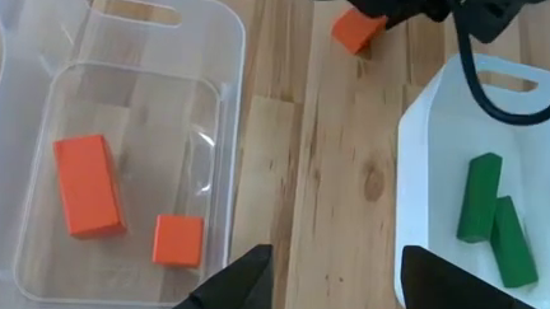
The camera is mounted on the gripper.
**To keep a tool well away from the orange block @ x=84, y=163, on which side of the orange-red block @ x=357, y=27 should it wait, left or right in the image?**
right

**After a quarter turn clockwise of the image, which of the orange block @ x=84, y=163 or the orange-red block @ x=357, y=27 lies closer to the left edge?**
the orange block

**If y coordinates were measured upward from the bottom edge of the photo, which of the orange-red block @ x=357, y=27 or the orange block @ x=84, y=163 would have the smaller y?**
the orange block

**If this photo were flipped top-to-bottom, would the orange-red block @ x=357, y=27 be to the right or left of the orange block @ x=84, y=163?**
right

